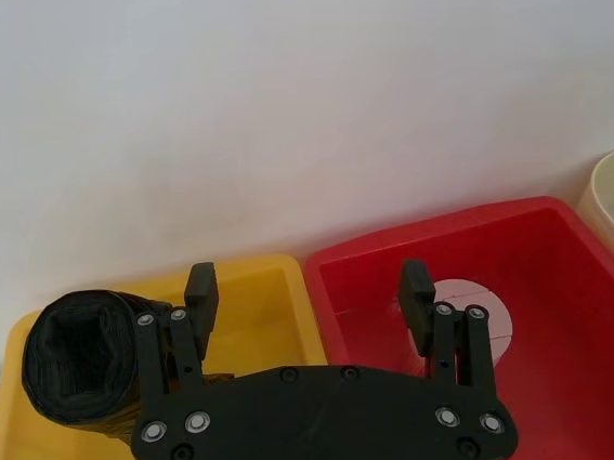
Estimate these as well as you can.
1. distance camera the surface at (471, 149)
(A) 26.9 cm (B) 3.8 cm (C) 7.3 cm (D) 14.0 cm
A
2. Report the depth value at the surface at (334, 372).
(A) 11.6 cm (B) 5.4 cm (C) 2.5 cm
A
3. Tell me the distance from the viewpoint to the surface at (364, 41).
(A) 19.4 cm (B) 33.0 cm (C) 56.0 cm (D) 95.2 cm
A
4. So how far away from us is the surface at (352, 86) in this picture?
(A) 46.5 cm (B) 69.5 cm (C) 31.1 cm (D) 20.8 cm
D
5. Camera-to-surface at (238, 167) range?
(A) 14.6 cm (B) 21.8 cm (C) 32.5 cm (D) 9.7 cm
B
